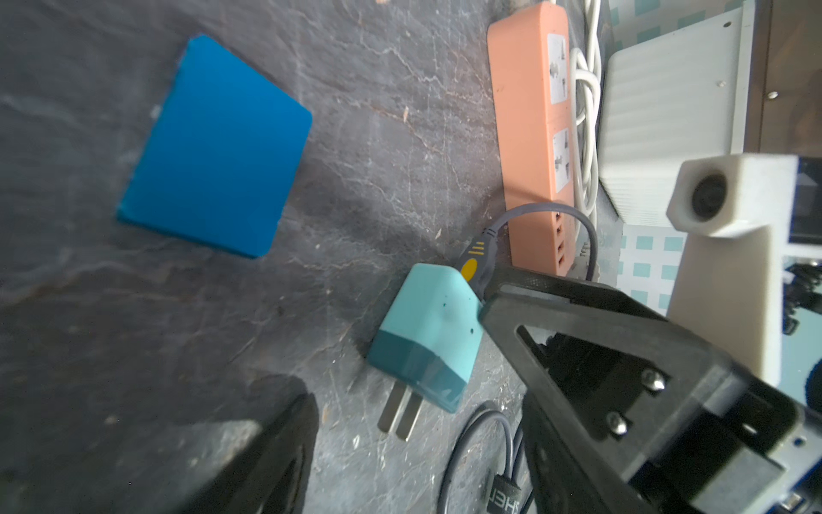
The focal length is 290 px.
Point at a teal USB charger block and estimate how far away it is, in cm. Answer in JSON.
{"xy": [426, 341], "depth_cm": 10.7}
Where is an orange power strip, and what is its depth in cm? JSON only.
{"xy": [529, 49], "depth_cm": 15.3}
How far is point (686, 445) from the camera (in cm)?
10.3
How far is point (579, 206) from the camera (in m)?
0.251
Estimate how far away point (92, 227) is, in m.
0.057
